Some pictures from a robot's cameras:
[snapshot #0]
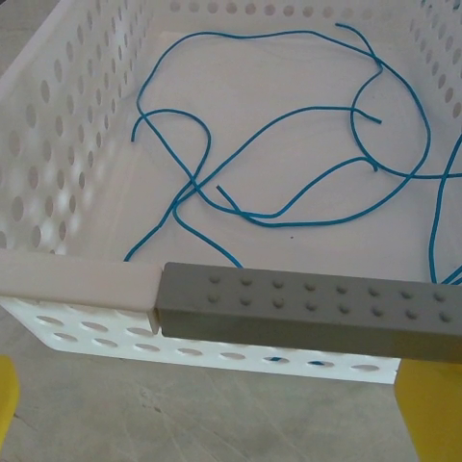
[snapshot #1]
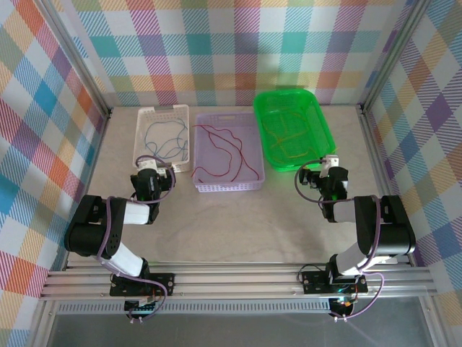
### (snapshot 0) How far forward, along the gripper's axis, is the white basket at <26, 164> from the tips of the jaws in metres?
0.063 m

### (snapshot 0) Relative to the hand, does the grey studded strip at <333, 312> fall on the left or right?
right

